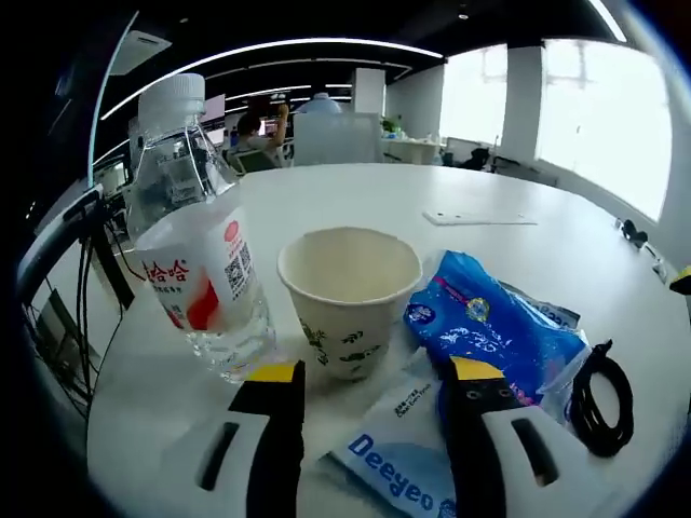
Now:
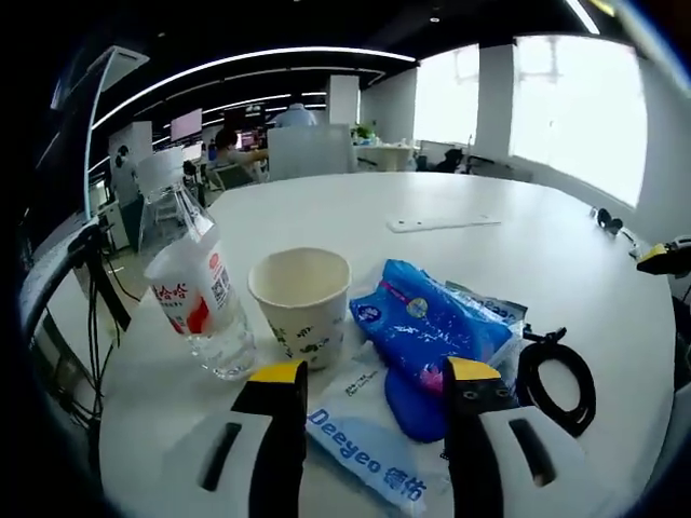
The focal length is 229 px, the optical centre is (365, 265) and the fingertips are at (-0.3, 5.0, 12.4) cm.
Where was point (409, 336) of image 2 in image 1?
[468, 342]
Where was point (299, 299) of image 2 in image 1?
[345, 293]
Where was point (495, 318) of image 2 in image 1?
[555, 326]
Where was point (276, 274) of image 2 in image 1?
[315, 258]
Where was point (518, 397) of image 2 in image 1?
[571, 413]
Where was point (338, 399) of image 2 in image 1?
[385, 421]
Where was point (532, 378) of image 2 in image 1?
[585, 393]
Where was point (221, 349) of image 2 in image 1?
[234, 350]
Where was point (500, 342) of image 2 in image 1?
[572, 353]
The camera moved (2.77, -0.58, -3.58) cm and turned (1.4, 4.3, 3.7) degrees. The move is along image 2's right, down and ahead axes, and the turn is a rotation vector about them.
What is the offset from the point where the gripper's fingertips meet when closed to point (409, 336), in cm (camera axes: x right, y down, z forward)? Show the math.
In image 1: (468, 342)
Lens distortion: too large to triangulate
Depth ≈ 17.3 cm
Right of the camera ≈ 3.5 cm
Down from the camera ≈ 5.6 cm
Offset = (right, down, depth) - fingertips = (3.5, 5.6, 17.3) - (-0.3, 5.0, 12.4) = (3.8, 0.6, 4.9) cm
Would closing now pinch that exact spot? no
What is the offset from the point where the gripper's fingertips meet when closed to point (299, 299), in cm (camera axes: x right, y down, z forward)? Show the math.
In image 1: (345, 293)
Lens distortion: too large to triangulate
Depth ≈ 18.1 cm
Right of the camera ≈ -5.4 cm
Down from the camera ≈ 2.8 cm
Offset = (right, down, depth) - fingertips = (-5.4, 2.8, 18.1) - (-0.3, 5.0, 12.4) = (-5.1, -2.2, 5.7) cm
Would closing now pinch that exact spot? no
